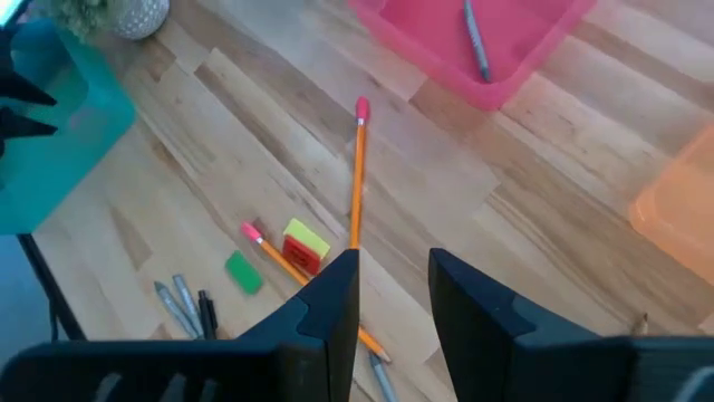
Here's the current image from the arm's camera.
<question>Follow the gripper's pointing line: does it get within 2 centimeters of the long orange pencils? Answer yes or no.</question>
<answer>no</answer>
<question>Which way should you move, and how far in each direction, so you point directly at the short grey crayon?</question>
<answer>right 9.3 centimeters, up 8.3 centimeters</answer>
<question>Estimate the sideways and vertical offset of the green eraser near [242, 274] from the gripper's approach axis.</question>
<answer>left 13.8 centimeters, down 14.4 centimeters</answer>
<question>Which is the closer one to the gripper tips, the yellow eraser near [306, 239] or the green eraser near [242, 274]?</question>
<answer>the yellow eraser</answer>
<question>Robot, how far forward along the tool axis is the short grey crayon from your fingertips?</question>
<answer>27.6 centimeters</answer>
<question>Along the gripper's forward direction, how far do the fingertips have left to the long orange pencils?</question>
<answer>24.0 centimeters</answer>
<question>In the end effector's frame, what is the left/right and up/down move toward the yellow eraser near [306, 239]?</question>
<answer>left 6.9 centimeters, down 10.3 centimeters</answer>
